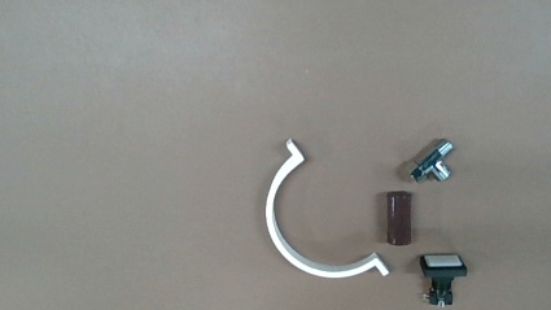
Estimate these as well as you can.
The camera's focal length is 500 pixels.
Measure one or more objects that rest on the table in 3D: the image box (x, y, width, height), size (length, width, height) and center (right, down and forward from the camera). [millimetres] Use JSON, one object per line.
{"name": "white curved plastic part", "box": [266, 139, 123, 140], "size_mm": [194, 93, 24], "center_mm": [43, 87, 606]}
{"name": "black plastic part", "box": [419, 254, 49, 52], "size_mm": [66, 53, 31], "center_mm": [199, 150, 598]}

